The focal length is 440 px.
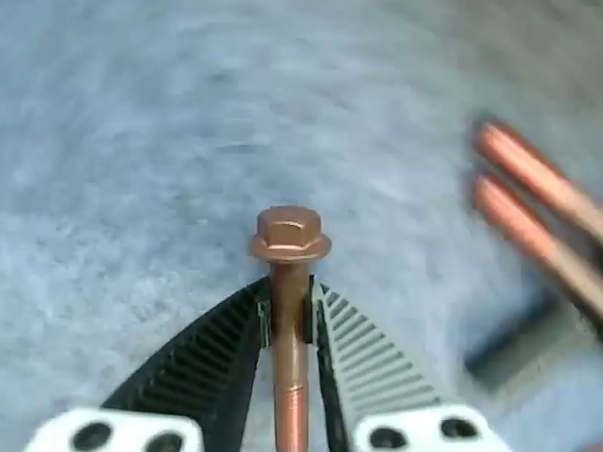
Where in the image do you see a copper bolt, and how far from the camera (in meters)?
[289, 237], 0.108 meters

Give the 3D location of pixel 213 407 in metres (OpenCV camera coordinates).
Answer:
(-0.016, 0.034, 0.083)

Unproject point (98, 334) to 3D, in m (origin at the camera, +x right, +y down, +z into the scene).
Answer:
(-0.060, 0.032, 0.130)

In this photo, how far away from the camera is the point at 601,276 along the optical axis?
0.132 metres

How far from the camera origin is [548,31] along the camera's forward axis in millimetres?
113

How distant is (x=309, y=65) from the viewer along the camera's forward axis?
111mm

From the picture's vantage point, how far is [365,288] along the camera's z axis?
0.428 feet

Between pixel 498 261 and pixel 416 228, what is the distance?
0.027 meters

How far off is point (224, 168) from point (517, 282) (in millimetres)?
93

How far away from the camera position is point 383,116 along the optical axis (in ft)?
0.381

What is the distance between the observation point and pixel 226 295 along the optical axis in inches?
5.07

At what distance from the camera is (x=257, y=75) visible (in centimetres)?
11.1

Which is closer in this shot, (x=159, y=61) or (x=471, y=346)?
(x=159, y=61)

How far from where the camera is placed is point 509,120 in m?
0.118

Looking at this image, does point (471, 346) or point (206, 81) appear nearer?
point (206, 81)

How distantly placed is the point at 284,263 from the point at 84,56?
7.1 cm

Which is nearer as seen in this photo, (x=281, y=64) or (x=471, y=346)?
(x=281, y=64)

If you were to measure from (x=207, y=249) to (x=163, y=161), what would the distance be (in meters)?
0.027
